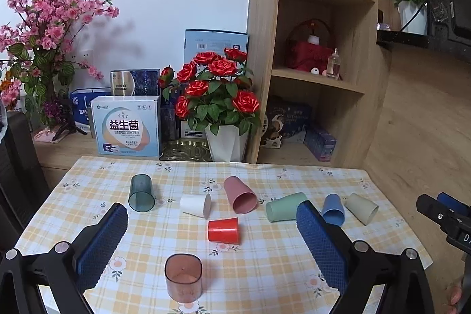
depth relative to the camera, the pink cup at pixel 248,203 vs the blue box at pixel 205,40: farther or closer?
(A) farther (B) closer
B
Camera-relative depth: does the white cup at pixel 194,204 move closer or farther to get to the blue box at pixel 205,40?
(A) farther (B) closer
A
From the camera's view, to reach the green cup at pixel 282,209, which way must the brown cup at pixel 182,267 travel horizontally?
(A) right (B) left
A
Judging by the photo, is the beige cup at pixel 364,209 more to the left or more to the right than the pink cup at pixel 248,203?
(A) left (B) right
B
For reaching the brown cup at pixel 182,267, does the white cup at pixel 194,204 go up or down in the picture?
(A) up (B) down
B
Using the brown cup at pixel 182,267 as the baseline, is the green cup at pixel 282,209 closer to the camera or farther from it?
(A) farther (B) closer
A
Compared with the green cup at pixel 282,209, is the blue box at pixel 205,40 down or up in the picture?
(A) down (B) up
B
